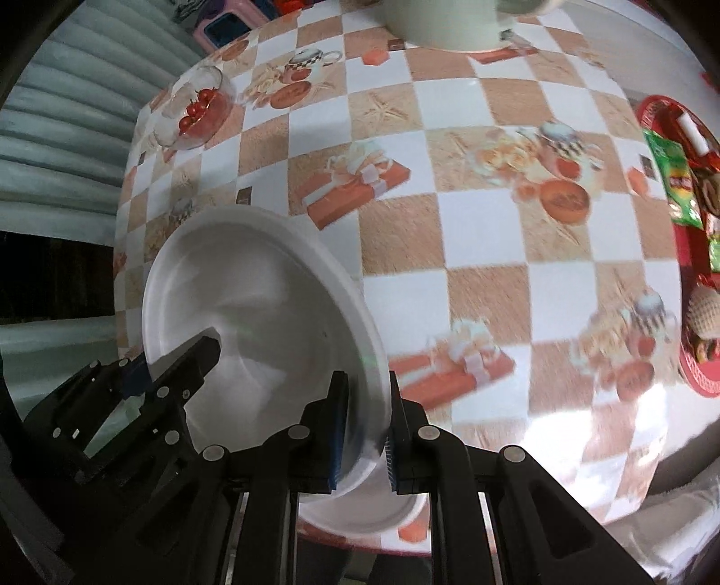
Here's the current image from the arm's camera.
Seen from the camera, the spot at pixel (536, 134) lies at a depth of 17.6 centimetres.
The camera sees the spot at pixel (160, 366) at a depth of 14.1 centimetres.
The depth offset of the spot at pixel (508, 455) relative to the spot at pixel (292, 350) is -8.1 centimetres.
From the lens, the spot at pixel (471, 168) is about 19.7 centimetres away.
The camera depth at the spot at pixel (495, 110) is 18.4 centimetres.
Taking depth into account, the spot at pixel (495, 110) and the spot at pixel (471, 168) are 7.2 centimetres apart.
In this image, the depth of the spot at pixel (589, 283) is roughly 17.5 centimetres.
